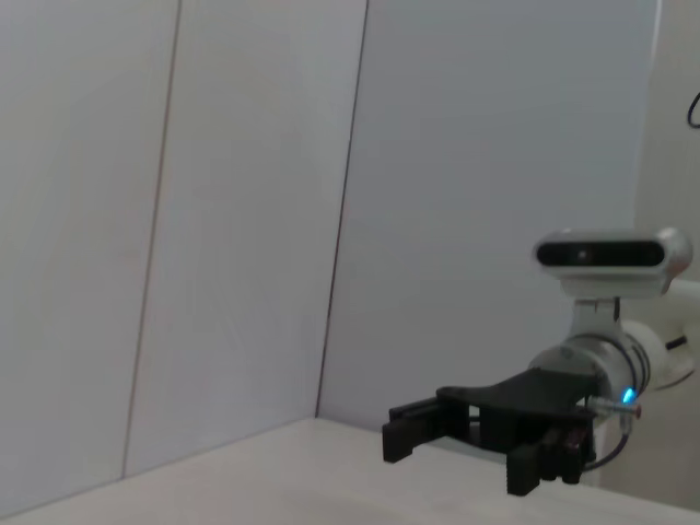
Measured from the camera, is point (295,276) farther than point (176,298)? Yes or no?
Yes.

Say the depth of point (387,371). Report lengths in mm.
Approximately 966 millimetres.

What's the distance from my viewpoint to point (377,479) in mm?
Approximately 754 millimetres.

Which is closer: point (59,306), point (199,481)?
Point (59,306).

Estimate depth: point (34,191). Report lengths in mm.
Approximately 529 millimetres.

